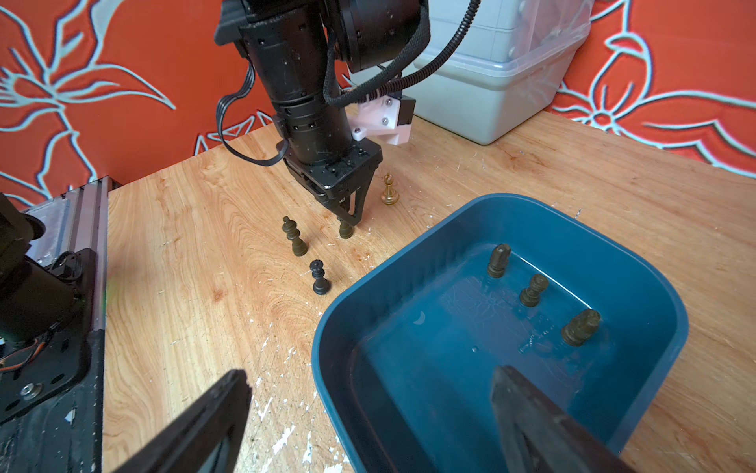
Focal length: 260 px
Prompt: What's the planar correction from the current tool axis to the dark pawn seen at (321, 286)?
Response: 5.5cm to the left, 9.4cm down.

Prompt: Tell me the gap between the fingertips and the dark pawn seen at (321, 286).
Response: 20.4cm.

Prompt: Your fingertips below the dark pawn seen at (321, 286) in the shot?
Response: Yes.

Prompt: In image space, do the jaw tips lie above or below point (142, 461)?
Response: Above.

